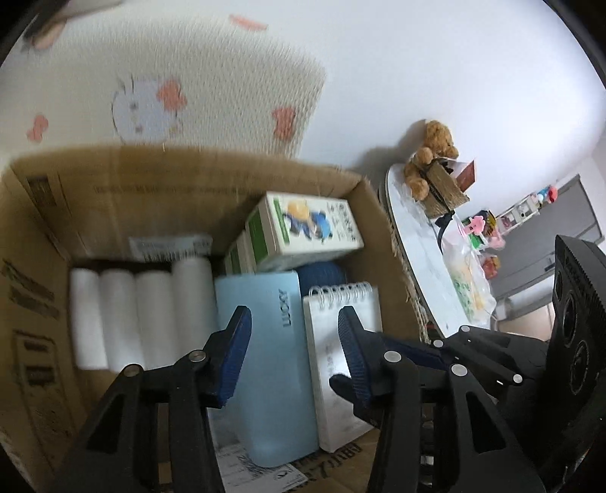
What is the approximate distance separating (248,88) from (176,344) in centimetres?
30.2

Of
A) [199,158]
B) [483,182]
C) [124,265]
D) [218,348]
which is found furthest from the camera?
[483,182]

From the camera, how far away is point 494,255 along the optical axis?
1838mm

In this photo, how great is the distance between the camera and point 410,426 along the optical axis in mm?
45

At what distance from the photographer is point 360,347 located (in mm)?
88

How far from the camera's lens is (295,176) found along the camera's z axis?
0.175 meters

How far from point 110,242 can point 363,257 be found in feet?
0.736

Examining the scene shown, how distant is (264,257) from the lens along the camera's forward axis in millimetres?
167

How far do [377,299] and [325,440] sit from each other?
0.128 meters

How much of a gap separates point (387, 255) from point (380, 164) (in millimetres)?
594

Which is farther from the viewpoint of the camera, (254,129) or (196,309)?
(254,129)

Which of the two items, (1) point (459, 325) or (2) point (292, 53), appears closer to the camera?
(2) point (292, 53)

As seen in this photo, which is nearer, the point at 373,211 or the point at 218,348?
the point at 218,348

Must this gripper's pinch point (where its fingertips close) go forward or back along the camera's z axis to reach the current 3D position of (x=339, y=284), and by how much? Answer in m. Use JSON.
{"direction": "forward", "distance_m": 0.065}

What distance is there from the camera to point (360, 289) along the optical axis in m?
0.183

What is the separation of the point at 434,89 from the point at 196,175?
23.94 inches

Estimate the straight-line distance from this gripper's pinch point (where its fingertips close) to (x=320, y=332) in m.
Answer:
0.035

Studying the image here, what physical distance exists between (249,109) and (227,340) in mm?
292

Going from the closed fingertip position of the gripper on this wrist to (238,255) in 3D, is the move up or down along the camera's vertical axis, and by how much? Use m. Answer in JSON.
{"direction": "up", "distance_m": 0.032}

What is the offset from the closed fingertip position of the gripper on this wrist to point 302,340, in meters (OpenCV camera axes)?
(0.003, 0.027, 0.026)

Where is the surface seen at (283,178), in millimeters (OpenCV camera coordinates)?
(-11, -56, 172)

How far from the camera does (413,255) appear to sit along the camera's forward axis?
457mm

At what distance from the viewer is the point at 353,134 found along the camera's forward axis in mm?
531

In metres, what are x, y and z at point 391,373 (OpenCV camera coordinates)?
(0.033, 0.043, 0.070)

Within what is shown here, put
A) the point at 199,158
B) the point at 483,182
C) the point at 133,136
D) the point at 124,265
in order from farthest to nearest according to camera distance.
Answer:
the point at 483,182 → the point at 133,136 → the point at 124,265 → the point at 199,158

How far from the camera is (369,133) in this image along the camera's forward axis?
540 millimetres

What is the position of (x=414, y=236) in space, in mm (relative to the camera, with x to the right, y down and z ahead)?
(270, -36, 495)
